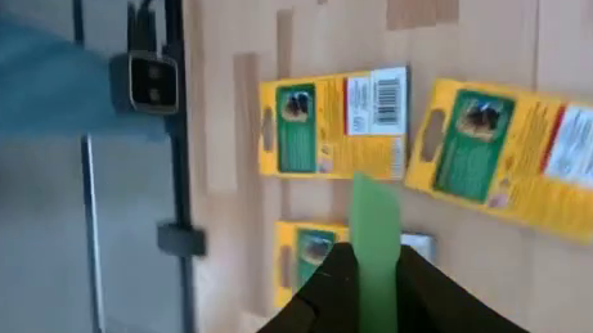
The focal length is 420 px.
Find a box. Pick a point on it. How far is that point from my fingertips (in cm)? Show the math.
Where the fingertips would meet: at (373, 261), depth ~ 10.9 cm
Box: at (531, 158), depth ~ 22.9 cm
Ahead = object depth - fingertip depth = 22.9 - 10.9 = 12.0 cm
Right of the fingertips ~ 9.9 cm
Down from the fingertips ~ -3.6 cm
Straight-line distance = sqrt(ahead**2 + right**2 + down**2) = sqrt(12.0**2 + 9.9**2 + (-3.6)**2) = 16.0 cm
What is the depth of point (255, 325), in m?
0.35
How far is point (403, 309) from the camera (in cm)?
8.4
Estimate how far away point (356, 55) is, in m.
0.28
